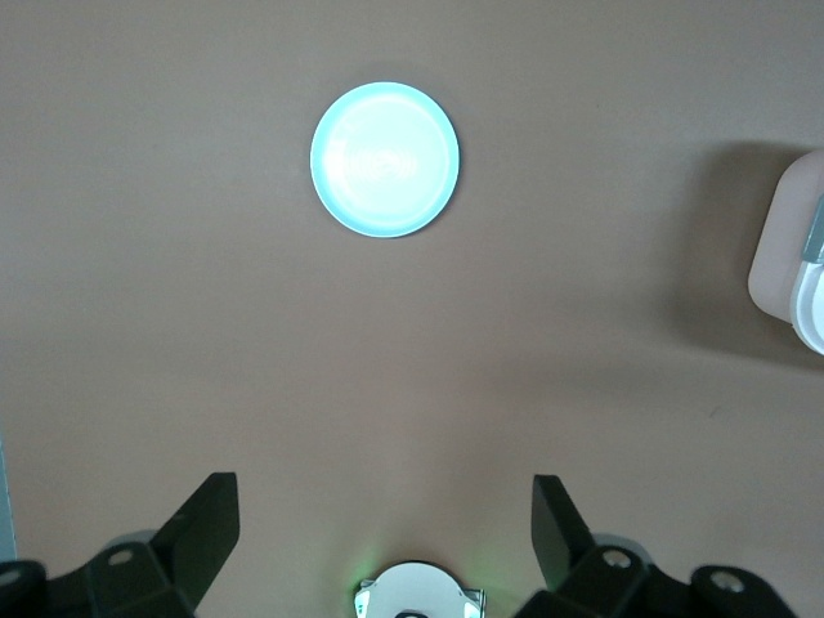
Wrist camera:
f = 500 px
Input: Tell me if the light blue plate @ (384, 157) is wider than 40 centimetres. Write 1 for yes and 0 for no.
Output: 0
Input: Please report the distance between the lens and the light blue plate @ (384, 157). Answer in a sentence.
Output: The camera is separated from the light blue plate @ (384, 157) by 62.0 centimetres.
